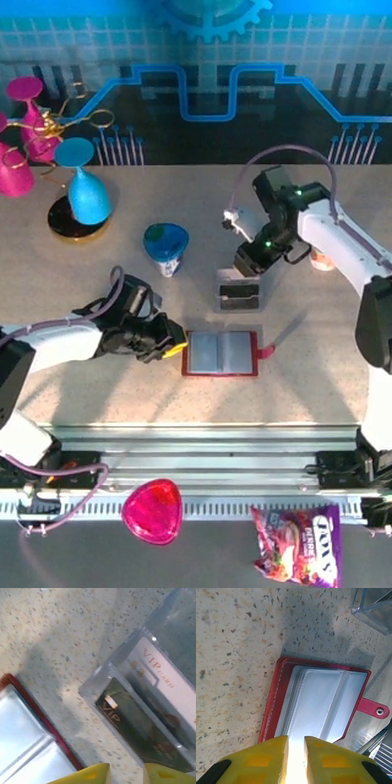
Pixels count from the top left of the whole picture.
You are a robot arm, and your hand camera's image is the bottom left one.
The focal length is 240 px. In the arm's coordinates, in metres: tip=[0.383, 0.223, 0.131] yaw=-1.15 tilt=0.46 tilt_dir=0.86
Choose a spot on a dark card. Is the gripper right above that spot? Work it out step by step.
Dark card: pixel (140, 727)
Spot straight below the gripper: (149, 730)
Offset right in the image ≈ -0.006 m
Offset up in the image ≈ 0.002 m
Image right, in the arm's axes = (cos(yaw), sin(yaw)) = (cos(-1.15), sin(-1.15)) = (0.408, -0.913)
Image up, in the arm's axes = (-sin(yaw), cos(yaw)) = (0.913, 0.408)
Move = offset right * image right + offset up * image up = -0.006 * (0.408, -0.913) + 0.002 * (0.913, 0.408) = (-0.001, 0.006) m
Target = tip + move = (0.383, 0.223) + (-0.001, 0.006) = (0.382, 0.229) m
Distance to move = sqrt((-0.001)^2 + 0.006^2) = 0.006 m
Lined up (within 0.02 m)? 0.006 < 0.02, so yes
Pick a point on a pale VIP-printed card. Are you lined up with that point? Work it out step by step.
Pale VIP-printed card: pixel (183, 697)
Spot straight below the gripper: (149, 730)
Offset right in the image ≈ 0.024 m
Offset up in the image ≈ 0.024 m
Image right, in the arm's axes = (cos(yaw), sin(yaw)) = (cos(-1.15), sin(-1.15)) = (0.408, -0.913)
Image up, in the arm's axes = (-sin(yaw), cos(yaw)) = (0.913, 0.408)
Move = offset right * image right + offset up * image up = 0.024 * (0.408, -0.913) + 0.024 * (0.913, 0.408) = (0.032, -0.012) m
Target = tip + move = (0.383, 0.223) + (0.032, -0.012) = (0.415, 0.211) m
Distance to move = sqrt(0.032^2 + (-0.012)^2) = 0.034 m
Lined up (within 0.02 m)? 0.034 >= 0.02, so no
